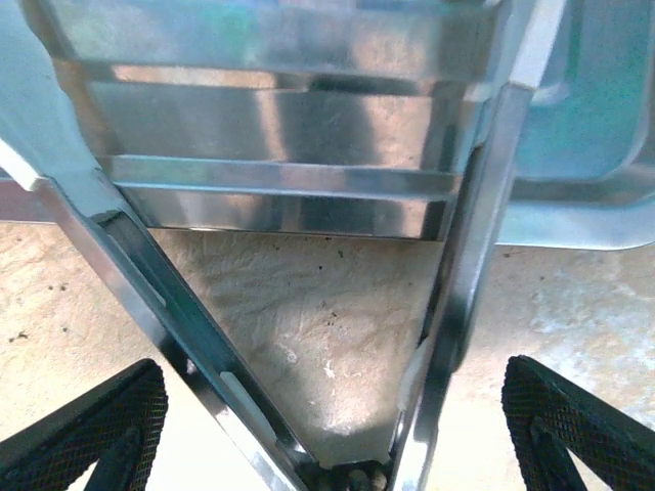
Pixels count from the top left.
> Depth reading at the tray at pixel (x=288, y=123)?
4.6 inches
> Is the spot at pixel (x=15, y=316) nearer the camera than the spot at pixel (x=525, y=90) is? Reply YES or NO.
NO
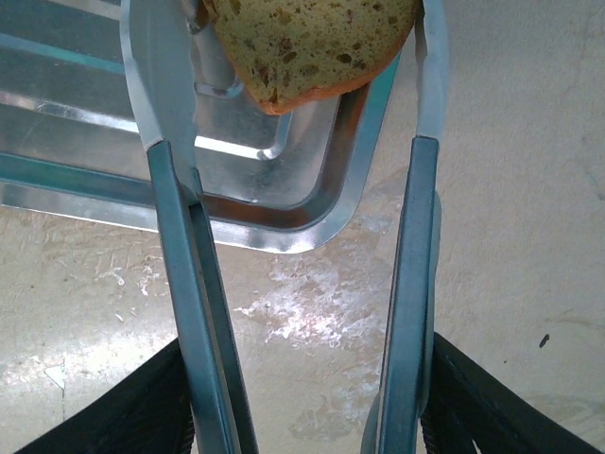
> Depth reading at the tray at pixel (x=284, y=222)?
7.1 inches
> Is the spot at pixel (x=131, y=325) nearer the camera than the spot at pixel (x=413, y=357) is? Reply YES or NO.
NO
